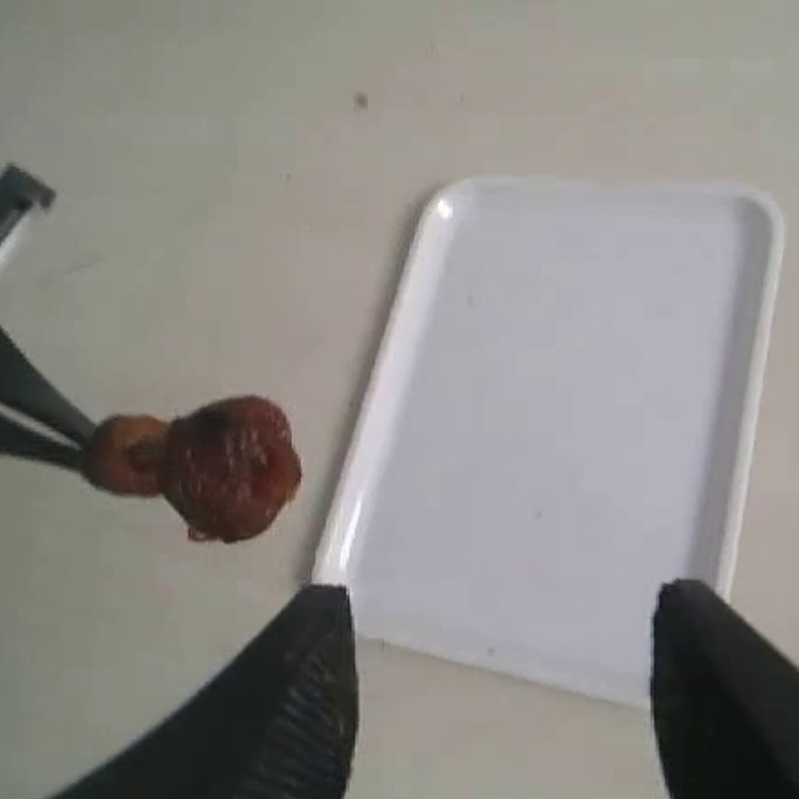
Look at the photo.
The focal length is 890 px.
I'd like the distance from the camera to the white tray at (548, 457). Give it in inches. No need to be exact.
The camera sees the white tray at (548, 457) at a depth of 17 in.
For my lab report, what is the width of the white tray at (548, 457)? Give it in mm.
Measured across, the white tray at (548, 457) comes to 197 mm.
